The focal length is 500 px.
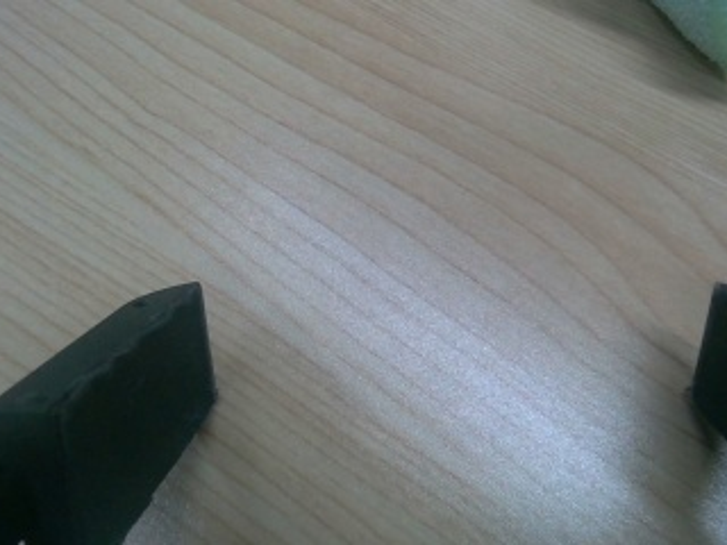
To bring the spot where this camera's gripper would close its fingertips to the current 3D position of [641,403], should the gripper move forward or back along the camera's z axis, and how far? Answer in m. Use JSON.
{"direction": "back", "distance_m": 0.020}

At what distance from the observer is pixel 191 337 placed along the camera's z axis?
3.12 inches

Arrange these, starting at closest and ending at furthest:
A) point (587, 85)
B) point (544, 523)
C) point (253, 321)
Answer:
1. point (544, 523)
2. point (253, 321)
3. point (587, 85)

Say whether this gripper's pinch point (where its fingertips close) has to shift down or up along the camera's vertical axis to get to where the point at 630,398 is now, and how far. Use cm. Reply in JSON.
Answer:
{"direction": "down", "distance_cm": 1.8}

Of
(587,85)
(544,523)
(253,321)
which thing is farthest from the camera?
(587,85)

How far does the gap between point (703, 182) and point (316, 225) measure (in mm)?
93

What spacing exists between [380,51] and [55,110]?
88 millimetres

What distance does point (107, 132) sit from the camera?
0.132 meters

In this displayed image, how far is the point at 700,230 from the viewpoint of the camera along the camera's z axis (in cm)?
10.6

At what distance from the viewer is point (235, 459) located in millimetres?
94

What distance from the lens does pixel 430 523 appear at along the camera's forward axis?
86 millimetres

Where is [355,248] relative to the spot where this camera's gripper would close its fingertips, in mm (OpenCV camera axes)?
(-21, -12, 0)

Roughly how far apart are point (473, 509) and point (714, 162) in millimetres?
100

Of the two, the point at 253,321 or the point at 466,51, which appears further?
the point at 466,51

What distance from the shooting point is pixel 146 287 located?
0.365ft

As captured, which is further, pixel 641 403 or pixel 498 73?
pixel 498 73

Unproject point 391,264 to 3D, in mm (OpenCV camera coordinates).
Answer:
(7, -2, 109)

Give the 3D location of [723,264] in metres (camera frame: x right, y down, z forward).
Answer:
(0.080, -0.002, 0.102)

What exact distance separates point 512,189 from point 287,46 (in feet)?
0.253

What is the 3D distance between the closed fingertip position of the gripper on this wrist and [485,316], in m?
0.012

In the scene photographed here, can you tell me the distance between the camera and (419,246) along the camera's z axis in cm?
11.0

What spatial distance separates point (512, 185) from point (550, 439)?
58 millimetres

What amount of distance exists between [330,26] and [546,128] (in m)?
0.070

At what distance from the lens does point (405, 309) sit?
0.341 feet

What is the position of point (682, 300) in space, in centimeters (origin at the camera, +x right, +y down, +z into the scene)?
(6.8, 0.6, 9.9)

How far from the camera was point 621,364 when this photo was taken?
0.095 m

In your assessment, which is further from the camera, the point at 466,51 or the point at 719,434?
the point at 466,51
